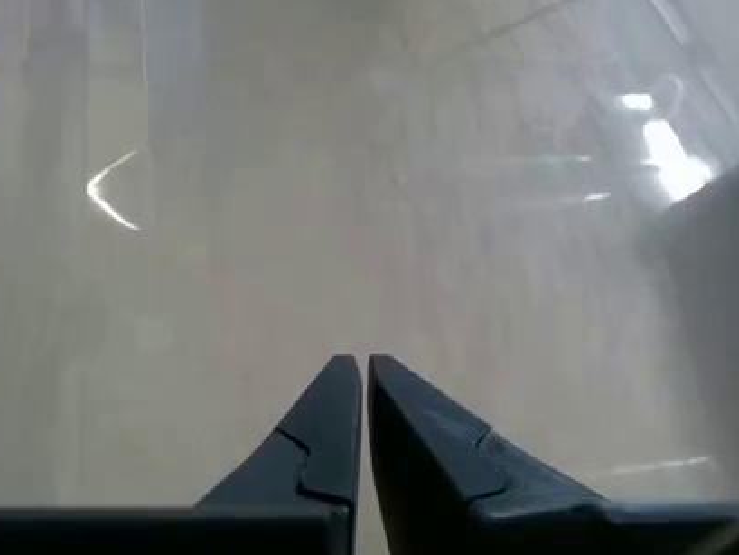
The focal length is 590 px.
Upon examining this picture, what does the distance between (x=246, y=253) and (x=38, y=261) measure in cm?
5.9

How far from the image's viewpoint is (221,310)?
166mm

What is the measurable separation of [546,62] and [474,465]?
22.9 cm

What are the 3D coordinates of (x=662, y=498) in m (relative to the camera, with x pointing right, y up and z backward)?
(0.083, -0.063, -0.173)

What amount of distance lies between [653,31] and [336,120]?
0.172 metres

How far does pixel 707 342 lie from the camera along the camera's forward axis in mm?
204

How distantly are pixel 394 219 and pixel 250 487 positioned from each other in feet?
0.470

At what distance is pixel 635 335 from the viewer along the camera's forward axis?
19.8 cm

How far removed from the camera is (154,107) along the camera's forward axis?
7.64 inches

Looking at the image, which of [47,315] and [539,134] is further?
[539,134]

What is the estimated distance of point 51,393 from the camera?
0.143 meters

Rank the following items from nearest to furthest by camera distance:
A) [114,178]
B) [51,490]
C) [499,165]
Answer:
[51,490] → [114,178] → [499,165]

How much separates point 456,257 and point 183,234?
87 millimetres

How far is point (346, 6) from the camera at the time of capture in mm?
244

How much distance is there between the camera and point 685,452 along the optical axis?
18.2 cm

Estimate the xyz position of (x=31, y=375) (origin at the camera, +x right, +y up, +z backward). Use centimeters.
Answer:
(-8.7, -2.5, -14.3)

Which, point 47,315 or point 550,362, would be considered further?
point 550,362

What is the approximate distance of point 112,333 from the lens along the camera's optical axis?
154 mm

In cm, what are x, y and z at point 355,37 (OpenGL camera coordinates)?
(-0.6, 9.6, -23.6)

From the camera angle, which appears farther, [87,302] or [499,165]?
[499,165]

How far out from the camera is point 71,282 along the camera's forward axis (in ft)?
0.517

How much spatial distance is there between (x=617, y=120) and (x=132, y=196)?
0.191 metres

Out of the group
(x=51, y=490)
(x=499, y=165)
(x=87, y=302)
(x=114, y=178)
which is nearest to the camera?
(x=51, y=490)
